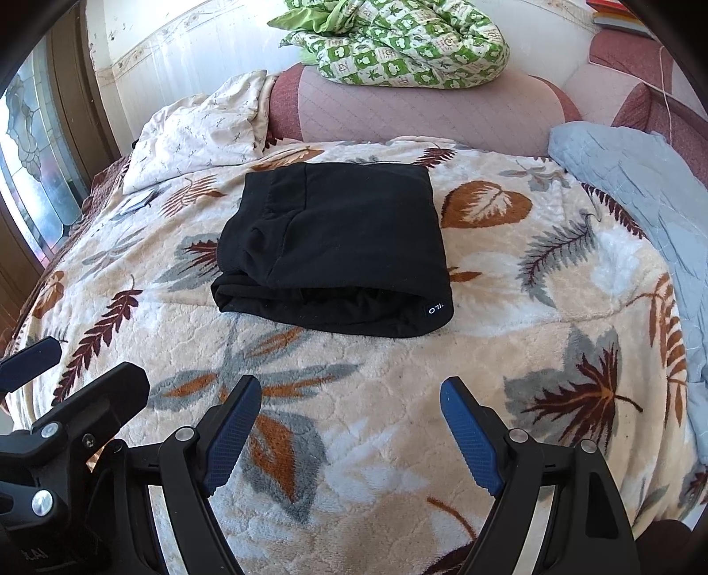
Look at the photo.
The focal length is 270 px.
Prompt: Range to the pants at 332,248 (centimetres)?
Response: 17.8

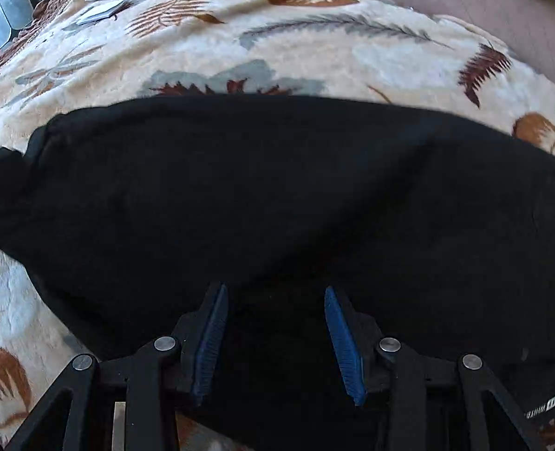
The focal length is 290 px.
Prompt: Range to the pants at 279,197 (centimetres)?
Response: 12.6

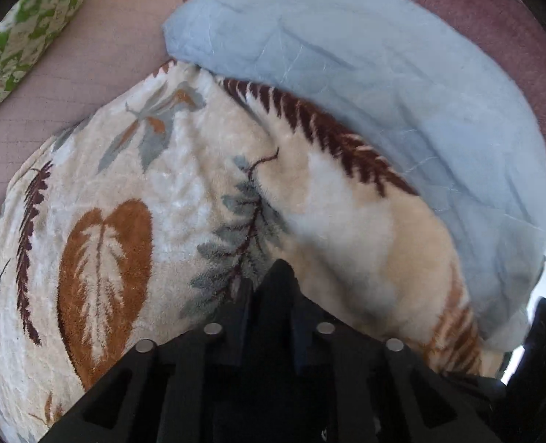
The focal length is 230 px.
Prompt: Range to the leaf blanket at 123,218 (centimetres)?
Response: 16.2

